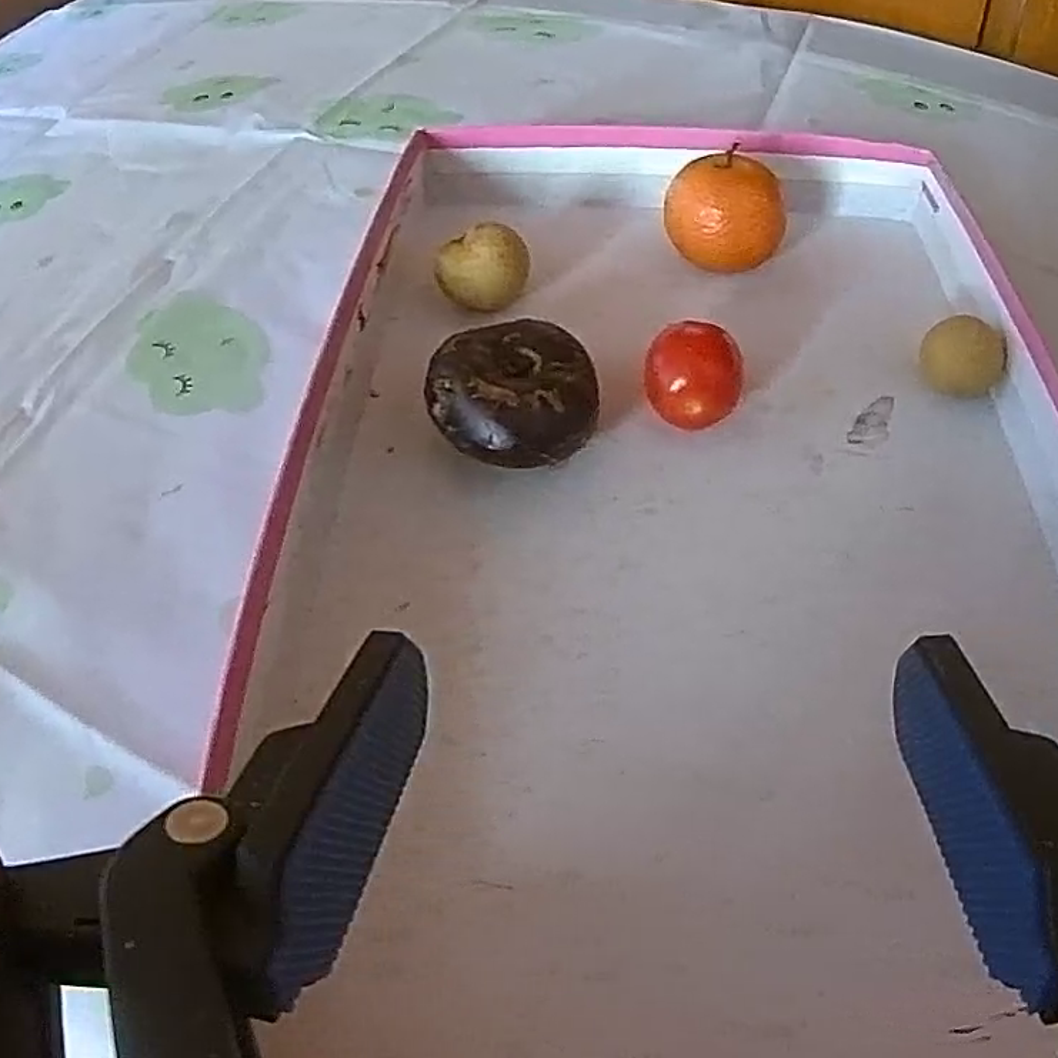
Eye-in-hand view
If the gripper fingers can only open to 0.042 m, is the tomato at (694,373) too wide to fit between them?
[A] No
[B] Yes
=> [A]
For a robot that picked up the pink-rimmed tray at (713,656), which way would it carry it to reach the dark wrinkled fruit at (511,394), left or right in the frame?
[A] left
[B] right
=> [A]
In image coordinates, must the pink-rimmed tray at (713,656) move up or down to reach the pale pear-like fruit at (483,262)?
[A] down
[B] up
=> [B]
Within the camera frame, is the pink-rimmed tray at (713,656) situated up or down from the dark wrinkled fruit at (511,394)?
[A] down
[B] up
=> [A]
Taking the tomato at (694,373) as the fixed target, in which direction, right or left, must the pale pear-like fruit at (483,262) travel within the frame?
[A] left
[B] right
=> [B]
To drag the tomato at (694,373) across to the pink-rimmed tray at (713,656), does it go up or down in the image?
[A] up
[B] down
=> [B]
